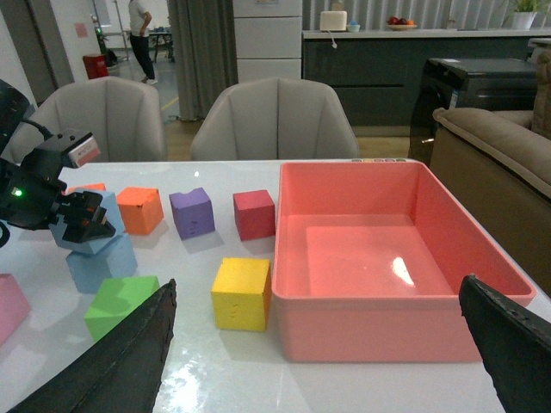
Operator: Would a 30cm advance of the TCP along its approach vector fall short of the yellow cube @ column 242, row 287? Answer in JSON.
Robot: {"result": false}
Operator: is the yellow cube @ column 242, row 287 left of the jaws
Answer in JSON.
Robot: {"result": true}
